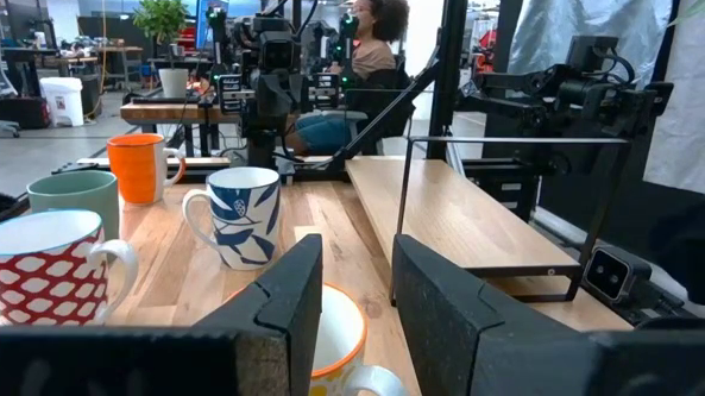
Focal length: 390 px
In image terms, which way, right or left, should the gripper shift to go from the red-patterned mug near 41,252 over to the blue-rimmed mug near 241,193? -> right
Which direction of camera yaw, left or right, would take the red-patterned mug near 41,252 farther from the middle of the image? -> right
If a ripple spread out evenly in all directions from the camera, which object would it pass second, the blue-rimmed mug near 241,193 or the white mug near 341,374? -> the blue-rimmed mug
